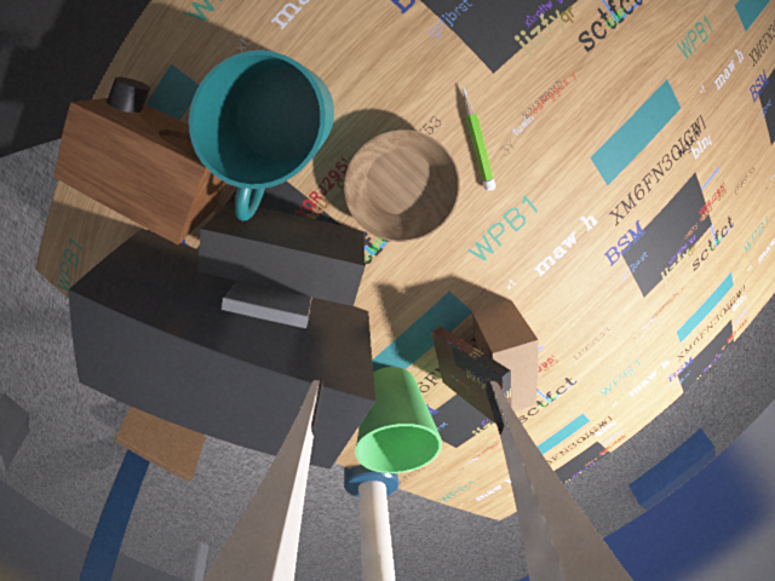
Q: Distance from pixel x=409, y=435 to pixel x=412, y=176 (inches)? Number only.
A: 11.4
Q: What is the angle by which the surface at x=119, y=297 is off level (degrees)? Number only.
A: 90
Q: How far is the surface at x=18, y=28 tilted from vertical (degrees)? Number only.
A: 0
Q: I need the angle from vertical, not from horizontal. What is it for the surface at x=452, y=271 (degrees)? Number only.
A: 90
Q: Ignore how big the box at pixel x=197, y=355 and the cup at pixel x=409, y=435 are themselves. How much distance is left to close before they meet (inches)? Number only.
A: 0.9
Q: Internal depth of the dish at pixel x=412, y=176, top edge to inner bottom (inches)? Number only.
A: 0.9
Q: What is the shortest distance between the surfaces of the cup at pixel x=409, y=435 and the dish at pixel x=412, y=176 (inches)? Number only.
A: 6.4
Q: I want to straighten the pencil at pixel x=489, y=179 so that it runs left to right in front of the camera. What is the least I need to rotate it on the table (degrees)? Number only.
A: 71
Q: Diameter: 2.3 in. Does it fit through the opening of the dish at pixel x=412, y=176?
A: yes
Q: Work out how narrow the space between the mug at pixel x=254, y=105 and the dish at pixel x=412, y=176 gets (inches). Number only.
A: 1.1
